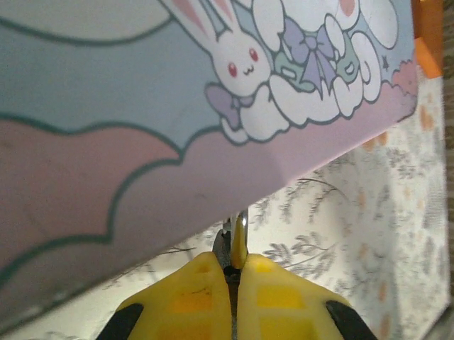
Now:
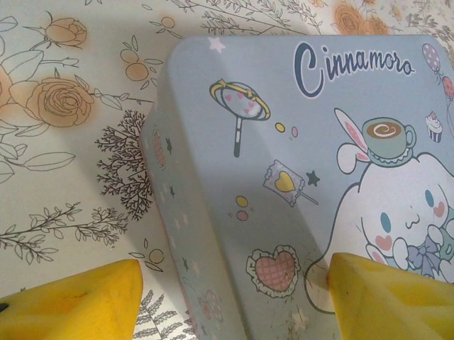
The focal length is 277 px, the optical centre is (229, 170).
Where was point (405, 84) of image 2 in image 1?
out of view
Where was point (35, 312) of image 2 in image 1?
on the gripper
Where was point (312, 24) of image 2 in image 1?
out of view
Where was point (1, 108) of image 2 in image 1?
out of view
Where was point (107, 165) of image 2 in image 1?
out of view
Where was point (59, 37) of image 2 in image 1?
out of view
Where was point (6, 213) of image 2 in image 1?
out of view
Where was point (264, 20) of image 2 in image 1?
out of view
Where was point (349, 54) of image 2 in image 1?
out of view
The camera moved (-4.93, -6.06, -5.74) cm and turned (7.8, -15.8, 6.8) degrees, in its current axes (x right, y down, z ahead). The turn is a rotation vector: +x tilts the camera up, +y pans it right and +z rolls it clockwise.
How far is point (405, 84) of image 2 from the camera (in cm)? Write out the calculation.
Match in image 1: out of view, so can't triangulate
Depth ≈ 13.4 cm
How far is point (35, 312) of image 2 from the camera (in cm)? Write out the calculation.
Match in image 1: it moves with the camera, so can't triangulate
Depth ≈ 6.5 cm
